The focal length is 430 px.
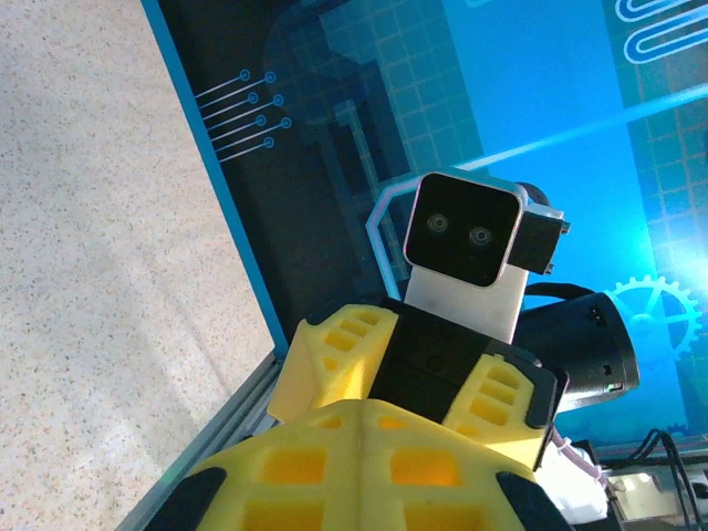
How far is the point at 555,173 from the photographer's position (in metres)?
0.625

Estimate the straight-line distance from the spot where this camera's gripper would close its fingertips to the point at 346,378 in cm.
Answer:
3.6

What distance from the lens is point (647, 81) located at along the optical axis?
0.570 m

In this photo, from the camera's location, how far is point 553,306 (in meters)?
0.251

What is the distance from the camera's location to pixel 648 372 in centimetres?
67.0

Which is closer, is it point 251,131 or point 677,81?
point 677,81

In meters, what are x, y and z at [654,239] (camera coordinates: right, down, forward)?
(0.437, -0.037, 0.619)

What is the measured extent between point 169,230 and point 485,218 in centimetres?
47.7

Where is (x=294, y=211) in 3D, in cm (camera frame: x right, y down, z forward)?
(-9.9, -8.9, 72.5)

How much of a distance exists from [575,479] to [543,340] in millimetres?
218

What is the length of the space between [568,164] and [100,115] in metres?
0.615

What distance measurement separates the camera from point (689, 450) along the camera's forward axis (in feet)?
2.221

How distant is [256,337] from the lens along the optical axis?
0.675 m

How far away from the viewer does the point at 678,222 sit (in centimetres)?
60.7

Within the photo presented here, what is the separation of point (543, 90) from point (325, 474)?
0.663 metres

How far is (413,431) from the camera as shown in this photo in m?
0.075

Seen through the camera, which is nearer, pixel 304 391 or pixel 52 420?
pixel 304 391

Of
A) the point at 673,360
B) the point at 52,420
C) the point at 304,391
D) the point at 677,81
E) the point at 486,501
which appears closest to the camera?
the point at 486,501

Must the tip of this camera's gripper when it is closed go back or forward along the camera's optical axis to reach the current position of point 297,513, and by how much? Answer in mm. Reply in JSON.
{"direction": "back", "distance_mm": 35}

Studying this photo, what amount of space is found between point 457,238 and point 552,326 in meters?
0.102

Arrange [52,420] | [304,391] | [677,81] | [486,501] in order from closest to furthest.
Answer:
[486,501] < [304,391] < [52,420] < [677,81]

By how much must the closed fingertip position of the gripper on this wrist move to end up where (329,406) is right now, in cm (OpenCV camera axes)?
(-0.6, -0.6, -0.8)

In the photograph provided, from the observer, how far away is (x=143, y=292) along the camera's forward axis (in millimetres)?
481

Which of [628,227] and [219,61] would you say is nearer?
[628,227]

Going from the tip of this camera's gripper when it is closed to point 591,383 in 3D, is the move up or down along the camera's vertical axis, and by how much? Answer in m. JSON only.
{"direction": "down", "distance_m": 0.029}

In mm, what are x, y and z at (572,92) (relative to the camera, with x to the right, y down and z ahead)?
(304, -240, 594)

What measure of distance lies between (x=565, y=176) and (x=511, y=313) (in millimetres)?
528
